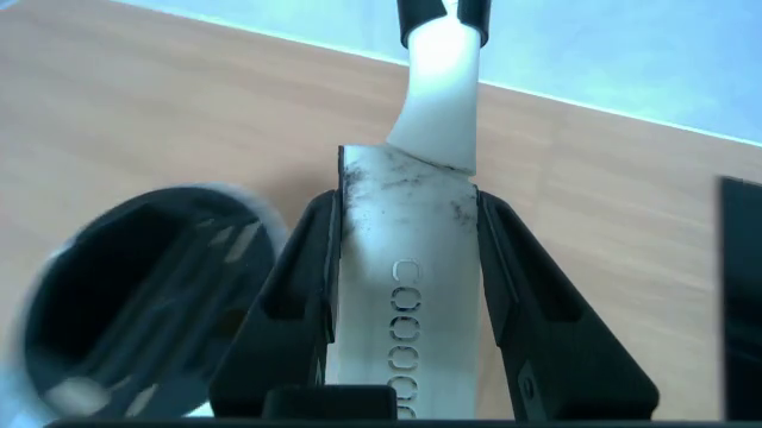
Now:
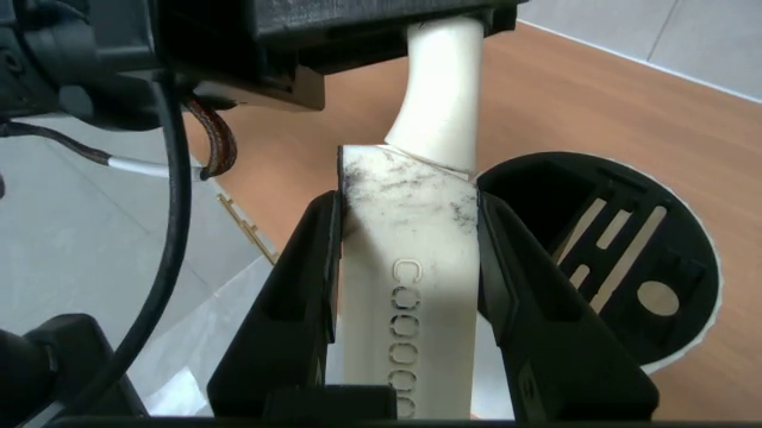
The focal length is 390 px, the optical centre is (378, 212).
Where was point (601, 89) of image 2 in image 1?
[340, 86]
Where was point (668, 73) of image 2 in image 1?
[389, 62]
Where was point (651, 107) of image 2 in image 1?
[382, 95]
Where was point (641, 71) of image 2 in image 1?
[371, 63]
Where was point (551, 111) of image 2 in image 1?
[297, 115]
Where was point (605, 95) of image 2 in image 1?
[343, 91]
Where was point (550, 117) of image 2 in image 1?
[295, 122]
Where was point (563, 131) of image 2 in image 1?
[308, 133]
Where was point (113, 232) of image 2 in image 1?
out of view
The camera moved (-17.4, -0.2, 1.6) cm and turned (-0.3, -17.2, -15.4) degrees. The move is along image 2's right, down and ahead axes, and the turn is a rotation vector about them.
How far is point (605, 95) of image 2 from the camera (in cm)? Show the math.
Match in image 1: (343, 91)
Lens distortion: small
Without the rotation = (343, 91) rotated by (0.3, 17.2, 15.4) degrees = (495, 96)
Disparity in x = 495 - 605 = -110 px
Pixels from centre = 495 - 378 = 117 px
Depth = (focal length * move right - pixels from centre * move ahead) / disparity = (390 * (-17.4) - 117 * 1.6) / (-110) = (-6786 - 187.2) / (-110) = -6973.2 / (-110) = 63.4 cm
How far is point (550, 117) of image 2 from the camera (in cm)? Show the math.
Match in image 1: (295, 122)
Lens distortion: small
Without the rotation = (295, 122) rotated by (0.3, 17.2, 15.4) degrees = (439, 118)
Disparity in x = 439 - 550 = -111 px
Pixels from centre = 439 - 378 = 61 px
Depth = (focal length * move right - pixels from centre * move ahead) / disparity = (390 * (-17.4) - 61 * 1.6) / (-111) = (-6786 - 97.6) / (-111) = -6883.6 / (-111) = 62.0 cm
